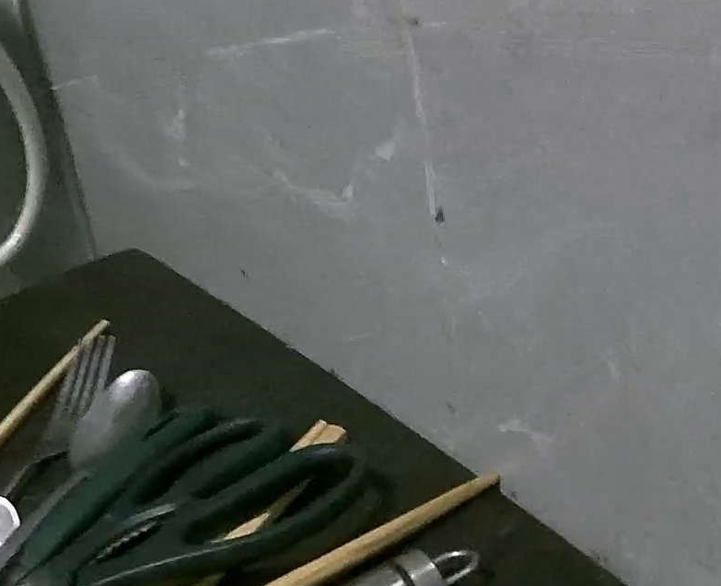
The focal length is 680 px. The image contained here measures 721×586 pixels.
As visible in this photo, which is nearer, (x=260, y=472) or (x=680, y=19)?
(x=680, y=19)

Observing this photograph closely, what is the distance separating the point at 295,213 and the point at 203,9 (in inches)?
3.88

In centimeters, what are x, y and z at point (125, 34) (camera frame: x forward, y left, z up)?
(36.3, 13.0, 15.7)

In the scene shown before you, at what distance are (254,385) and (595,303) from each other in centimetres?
16.7

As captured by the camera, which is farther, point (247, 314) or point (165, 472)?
point (247, 314)

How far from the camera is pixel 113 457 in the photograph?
0.753 ft

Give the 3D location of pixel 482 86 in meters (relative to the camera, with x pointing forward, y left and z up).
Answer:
(0.161, -0.030, 0.052)

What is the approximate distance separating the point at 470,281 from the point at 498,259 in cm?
1.6

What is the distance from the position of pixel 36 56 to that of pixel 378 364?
1.702 feet

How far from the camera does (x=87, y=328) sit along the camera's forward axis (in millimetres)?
372

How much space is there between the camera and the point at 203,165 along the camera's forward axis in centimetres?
33.7

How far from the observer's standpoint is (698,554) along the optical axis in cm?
14.6

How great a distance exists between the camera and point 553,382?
0.582 feet

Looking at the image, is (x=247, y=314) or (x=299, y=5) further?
(x=247, y=314)

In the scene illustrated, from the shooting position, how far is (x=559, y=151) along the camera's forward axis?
0.149 m

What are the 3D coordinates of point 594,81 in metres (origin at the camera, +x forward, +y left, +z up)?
(0.133, -0.049, 0.046)

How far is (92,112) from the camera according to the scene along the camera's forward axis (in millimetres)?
495

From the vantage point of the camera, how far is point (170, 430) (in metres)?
0.240

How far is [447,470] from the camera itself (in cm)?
21.7

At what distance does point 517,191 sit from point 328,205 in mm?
97

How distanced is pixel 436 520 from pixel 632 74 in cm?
13.7

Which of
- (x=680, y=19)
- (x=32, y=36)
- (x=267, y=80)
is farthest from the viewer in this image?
(x=32, y=36)

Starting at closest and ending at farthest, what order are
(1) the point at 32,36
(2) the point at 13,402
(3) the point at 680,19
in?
(3) the point at 680,19
(2) the point at 13,402
(1) the point at 32,36
